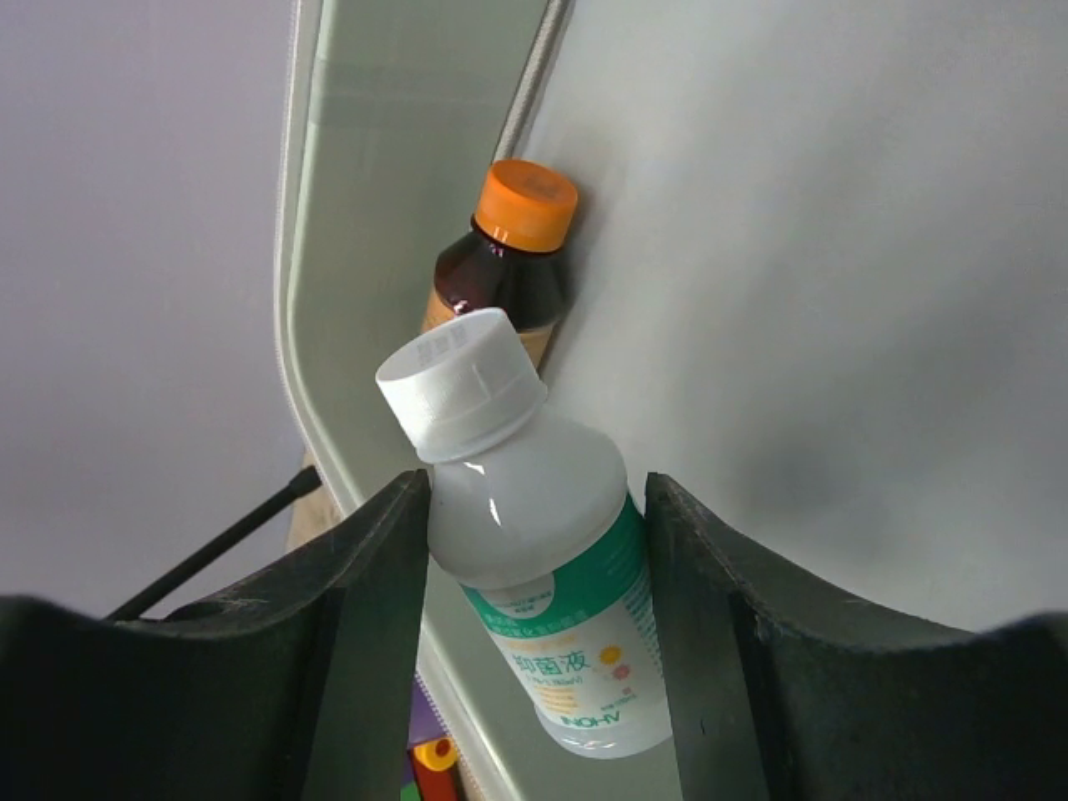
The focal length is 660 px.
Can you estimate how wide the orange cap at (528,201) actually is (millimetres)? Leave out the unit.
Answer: 28
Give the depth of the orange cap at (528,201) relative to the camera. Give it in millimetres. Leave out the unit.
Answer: 194
